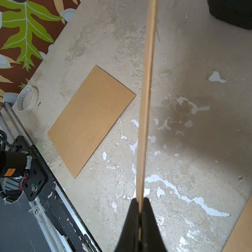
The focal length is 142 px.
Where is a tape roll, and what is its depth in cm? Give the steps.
Pixel: (27, 98)
Opposite edges: (21, 112), (33, 86)
Apparent span = √((33 − 21)² + (112 − 86)²) = 29 px
Actual span ≈ 9.9 cm
Distance = focal length × actual span / apparent span = 142 × 9.9 / 29 = 48.5 cm
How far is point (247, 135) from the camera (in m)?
0.230
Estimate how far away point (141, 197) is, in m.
0.087
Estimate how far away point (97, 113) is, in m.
0.360
